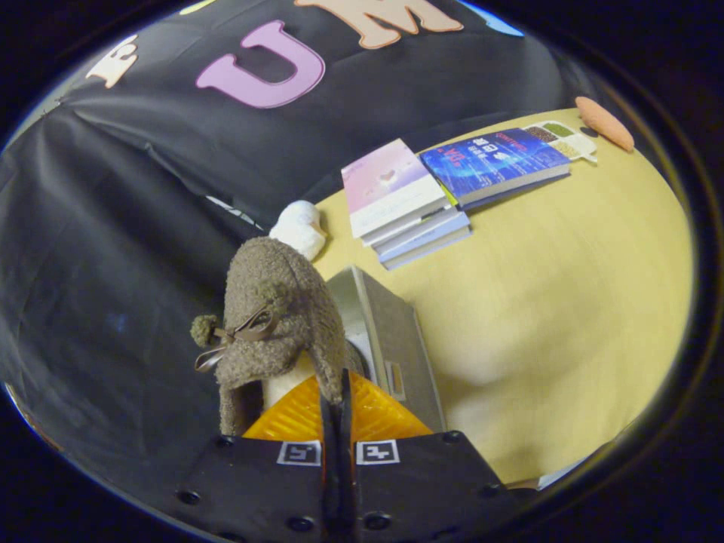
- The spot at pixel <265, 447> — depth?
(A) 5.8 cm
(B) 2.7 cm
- A
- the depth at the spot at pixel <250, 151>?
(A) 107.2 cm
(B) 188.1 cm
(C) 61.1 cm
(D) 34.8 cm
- C
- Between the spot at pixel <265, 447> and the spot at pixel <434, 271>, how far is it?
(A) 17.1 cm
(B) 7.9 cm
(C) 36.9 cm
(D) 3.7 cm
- C
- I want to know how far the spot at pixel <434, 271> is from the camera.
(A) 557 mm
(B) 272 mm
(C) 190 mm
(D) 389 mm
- D
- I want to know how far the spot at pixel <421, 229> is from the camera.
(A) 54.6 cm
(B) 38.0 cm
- B
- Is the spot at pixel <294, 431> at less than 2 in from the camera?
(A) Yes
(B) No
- B
